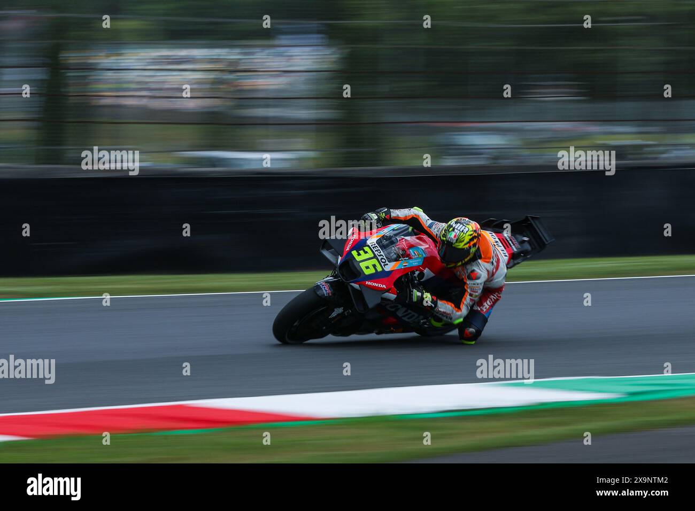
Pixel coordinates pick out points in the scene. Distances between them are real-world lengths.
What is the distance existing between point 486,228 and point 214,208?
6.67m

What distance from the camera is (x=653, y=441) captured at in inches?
437

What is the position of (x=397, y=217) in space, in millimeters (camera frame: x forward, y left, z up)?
(15805, -447, 337)

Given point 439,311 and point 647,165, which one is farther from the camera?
point 647,165

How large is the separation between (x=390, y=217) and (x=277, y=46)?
31.0 feet

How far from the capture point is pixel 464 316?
622 inches

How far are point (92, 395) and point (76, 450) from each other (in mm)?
2494

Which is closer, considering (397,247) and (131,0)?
(397,247)

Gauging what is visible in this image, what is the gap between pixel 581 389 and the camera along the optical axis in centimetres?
1348

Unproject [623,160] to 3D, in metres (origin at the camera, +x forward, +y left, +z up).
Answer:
(26.25, -4.10, 1.41)

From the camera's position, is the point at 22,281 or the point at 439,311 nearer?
the point at 439,311

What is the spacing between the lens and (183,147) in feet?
78.2

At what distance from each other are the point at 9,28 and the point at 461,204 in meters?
6.53

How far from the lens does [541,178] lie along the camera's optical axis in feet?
81.7

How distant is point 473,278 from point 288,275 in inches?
304

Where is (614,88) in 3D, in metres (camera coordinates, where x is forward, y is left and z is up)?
(26.75, -4.04, 2.52)

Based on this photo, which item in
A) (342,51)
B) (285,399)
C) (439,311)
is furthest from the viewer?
(342,51)

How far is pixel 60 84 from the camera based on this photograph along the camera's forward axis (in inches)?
928

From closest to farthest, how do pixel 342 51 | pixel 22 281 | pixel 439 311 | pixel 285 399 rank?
pixel 285 399, pixel 439 311, pixel 22 281, pixel 342 51

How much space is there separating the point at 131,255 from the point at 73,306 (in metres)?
3.24

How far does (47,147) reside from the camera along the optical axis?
75.8ft

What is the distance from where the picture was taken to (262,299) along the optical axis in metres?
20.1

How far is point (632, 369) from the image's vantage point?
14945 mm
